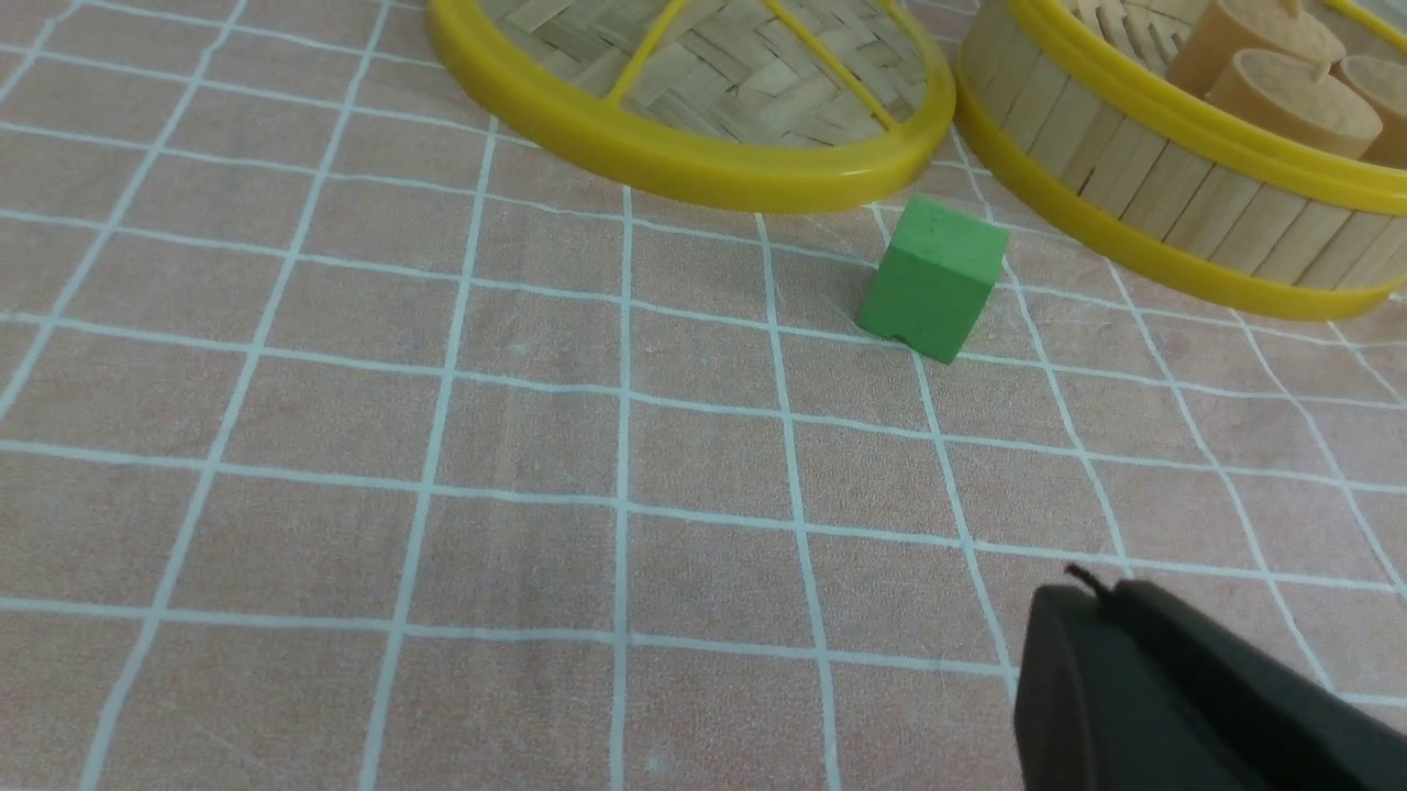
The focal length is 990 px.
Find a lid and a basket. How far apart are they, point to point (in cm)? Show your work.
Lid: pixel (682, 100), depth ≈ 36.1 cm
Basket: pixel (1187, 209), depth ≈ 37.5 cm
Difference in the image plane ≈ 19.3 cm
Depth difference = 37.5 − 36.1 = 1.4 cm
Distance = √(difference in the image plane² + depth difference²) = √(19.3² + 1.4²) = 19.4 cm
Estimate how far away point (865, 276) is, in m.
0.352
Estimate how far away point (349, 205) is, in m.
0.311
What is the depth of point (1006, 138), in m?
0.415
